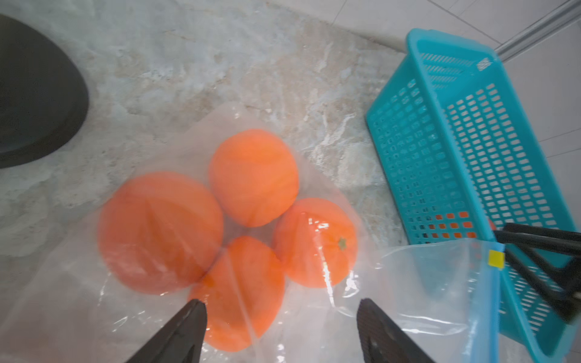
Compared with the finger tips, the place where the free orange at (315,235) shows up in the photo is higher.
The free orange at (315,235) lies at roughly 16.1 centimeters from the camera.
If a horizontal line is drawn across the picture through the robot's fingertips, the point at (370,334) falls below it.
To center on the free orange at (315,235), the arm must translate right.
